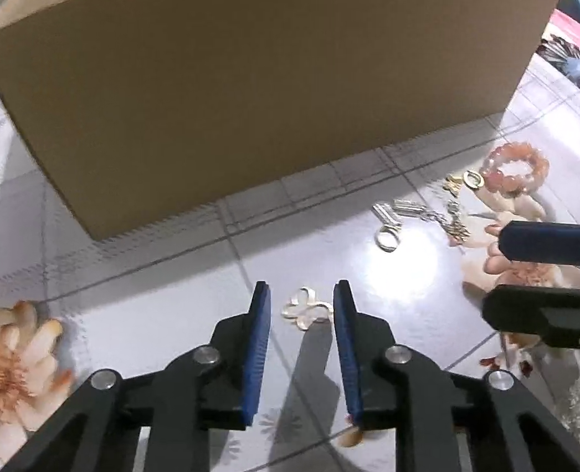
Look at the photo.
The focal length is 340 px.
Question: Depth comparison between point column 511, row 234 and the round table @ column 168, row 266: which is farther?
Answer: Farther: the round table @ column 168, row 266

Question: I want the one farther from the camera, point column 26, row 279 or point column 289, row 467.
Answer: Point column 26, row 279 is further.

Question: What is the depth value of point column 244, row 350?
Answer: Roughly 3.4 inches.

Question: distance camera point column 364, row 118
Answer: 6.3 inches.

